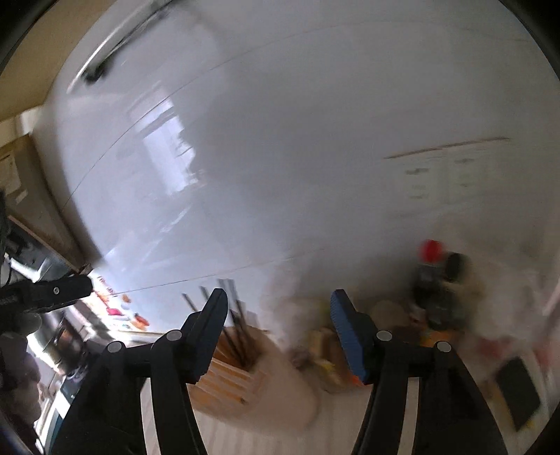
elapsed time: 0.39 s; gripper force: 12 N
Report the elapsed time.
The elapsed time is 0.39 s.
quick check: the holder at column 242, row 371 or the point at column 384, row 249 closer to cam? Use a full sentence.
The holder at column 242, row 371 and the point at column 384, row 249 differ in depth, and the closer of them is the holder at column 242, row 371.
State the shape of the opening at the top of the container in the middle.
roughly rectangular
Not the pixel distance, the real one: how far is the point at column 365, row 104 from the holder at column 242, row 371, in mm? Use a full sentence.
The real-world distance between the point at column 365, row 104 and the holder at column 242, row 371 is approximately 329 mm.
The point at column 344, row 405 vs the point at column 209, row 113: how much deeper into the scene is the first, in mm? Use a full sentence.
How much farther the point at column 344, row 405 is than the point at column 209, row 113 from the camera: 68 mm.
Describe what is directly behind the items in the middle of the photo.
a glossy grey-white wall
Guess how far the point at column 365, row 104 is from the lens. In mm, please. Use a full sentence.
From the lens, the point at column 365, row 104 is about 194 mm away.
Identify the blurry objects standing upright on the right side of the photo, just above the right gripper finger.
They look like bottles, one of them with a red cap.
